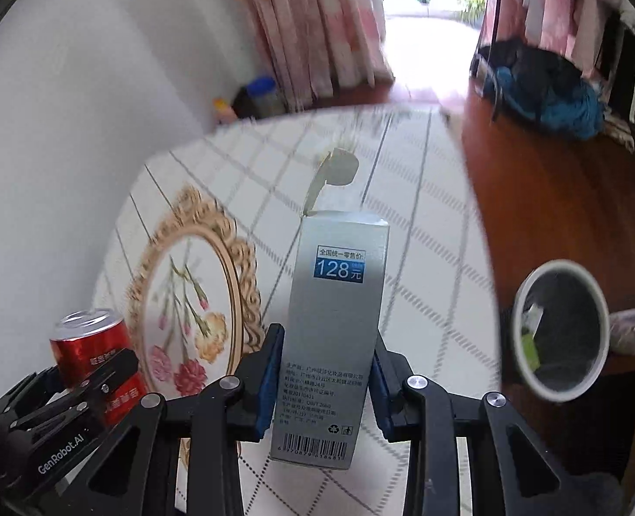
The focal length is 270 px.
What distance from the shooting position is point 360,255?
109 mm

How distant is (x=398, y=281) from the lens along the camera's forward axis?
0.769ft

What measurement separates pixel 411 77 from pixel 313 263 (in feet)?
4.370

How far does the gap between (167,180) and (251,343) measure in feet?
1.062

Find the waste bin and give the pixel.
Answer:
(562, 267)

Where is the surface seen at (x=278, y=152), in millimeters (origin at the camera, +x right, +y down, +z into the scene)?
(-53, -144, 346)

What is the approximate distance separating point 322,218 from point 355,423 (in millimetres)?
88

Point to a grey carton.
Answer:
[336, 328]

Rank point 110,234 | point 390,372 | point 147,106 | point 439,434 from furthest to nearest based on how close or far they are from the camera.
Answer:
1. point 147,106
2. point 110,234
3. point 390,372
4. point 439,434

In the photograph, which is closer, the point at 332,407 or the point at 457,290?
the point at 332,407

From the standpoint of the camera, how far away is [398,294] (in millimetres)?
230

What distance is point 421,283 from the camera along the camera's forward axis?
22.9 cm

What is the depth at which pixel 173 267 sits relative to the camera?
31.0 centimetres

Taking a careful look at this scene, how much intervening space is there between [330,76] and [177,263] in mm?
1081

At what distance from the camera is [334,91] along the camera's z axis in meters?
1.073

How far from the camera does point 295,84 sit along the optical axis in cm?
92.8

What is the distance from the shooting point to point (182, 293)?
0.952 ft

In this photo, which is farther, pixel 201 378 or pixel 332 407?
pixel 201 378

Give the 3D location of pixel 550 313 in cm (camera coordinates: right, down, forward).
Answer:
(53.5, 12.7, 43.2)

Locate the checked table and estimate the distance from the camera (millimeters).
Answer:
(434, 237), 243 millimeters
